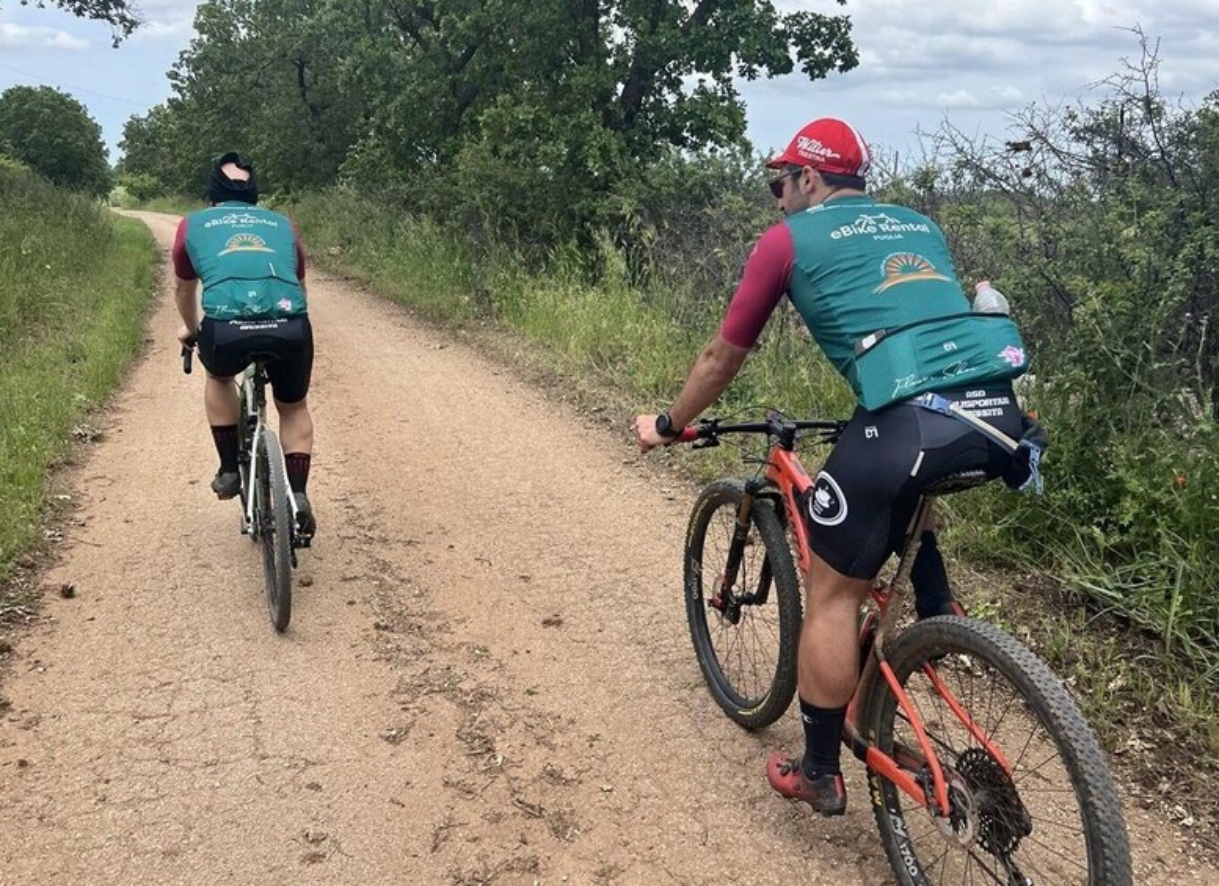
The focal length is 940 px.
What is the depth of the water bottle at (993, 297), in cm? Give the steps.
Edges: (972, 305), (1009, 305)
True span ≈ 10.4 cm
Span in the image = 1009 - 972 = 37 px
Depth = focal length · true span / span in the image = 940 · 10.4 / 37 = 264.2 cm
